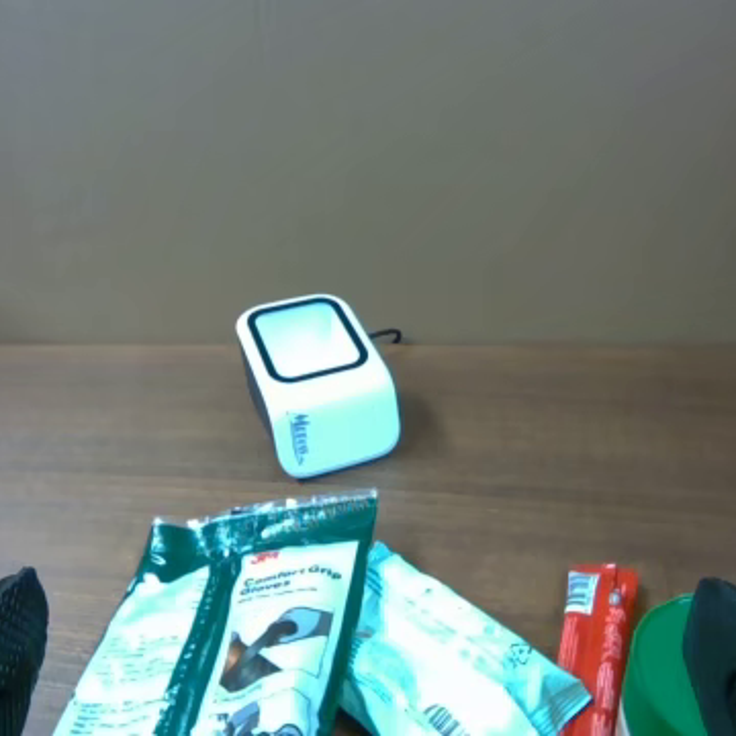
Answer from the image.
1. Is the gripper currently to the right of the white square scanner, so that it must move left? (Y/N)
Y
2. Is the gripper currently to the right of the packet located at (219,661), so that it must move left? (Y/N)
Y
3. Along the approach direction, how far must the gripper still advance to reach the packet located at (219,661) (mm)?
About 134 millimeters
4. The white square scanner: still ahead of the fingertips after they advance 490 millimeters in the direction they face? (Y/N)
N
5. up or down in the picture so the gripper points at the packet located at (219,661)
Down
